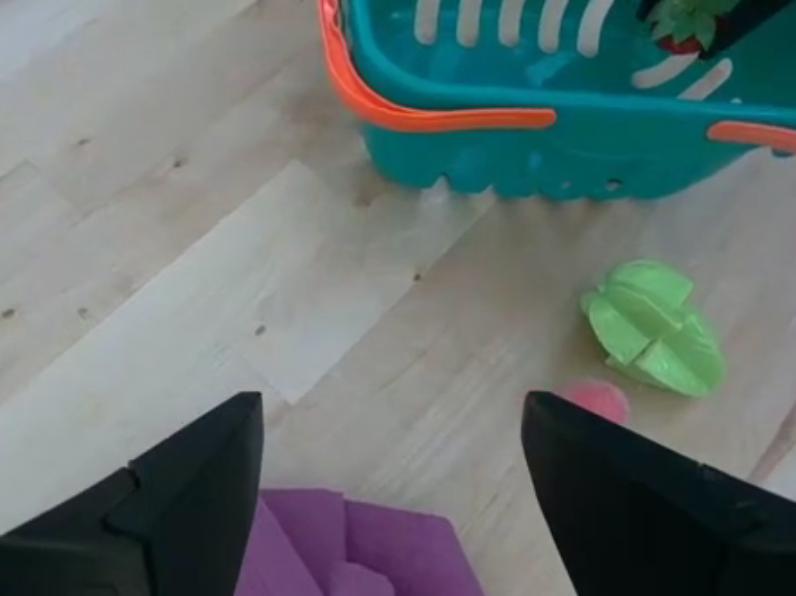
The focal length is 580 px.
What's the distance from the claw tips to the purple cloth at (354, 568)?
Distance is 106 mm.
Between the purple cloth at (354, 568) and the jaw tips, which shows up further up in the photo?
The jaw tips are further up in the photo.
